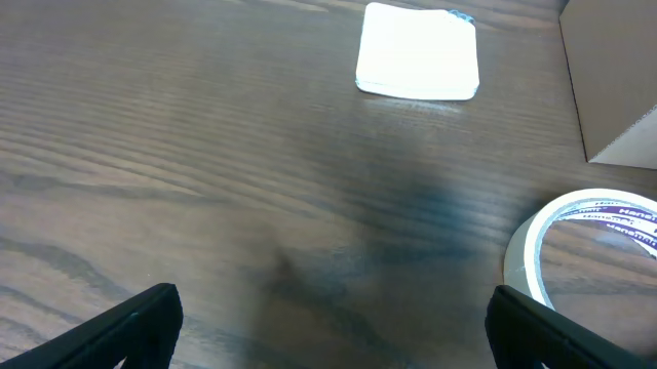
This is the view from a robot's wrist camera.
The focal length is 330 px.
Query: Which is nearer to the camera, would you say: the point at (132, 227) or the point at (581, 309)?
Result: the point at (581, 309)
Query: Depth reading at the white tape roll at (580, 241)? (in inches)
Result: 6.9in
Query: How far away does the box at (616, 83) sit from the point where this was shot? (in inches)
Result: 7.0in
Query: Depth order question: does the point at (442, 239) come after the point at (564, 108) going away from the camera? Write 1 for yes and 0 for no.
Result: 0
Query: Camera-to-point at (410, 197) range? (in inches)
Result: 7.6in
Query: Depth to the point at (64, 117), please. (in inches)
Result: 9.2in
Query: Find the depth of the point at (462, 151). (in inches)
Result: 8.1in
